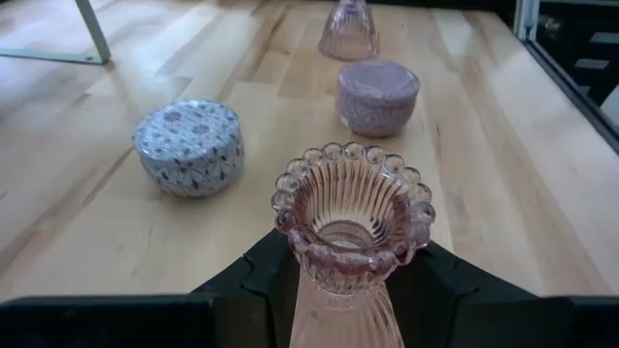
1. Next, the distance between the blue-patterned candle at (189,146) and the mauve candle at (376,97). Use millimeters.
My estimate is 138 millimeters.
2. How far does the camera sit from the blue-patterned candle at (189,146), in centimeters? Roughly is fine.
Maybe 18 centimeters.
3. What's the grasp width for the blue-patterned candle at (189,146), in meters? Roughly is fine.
That'd be about 0.06 meters.
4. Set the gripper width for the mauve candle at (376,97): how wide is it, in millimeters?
I'd put it at 62 millimeters.
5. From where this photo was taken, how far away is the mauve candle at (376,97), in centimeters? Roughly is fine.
It's about 23 centimeters away.
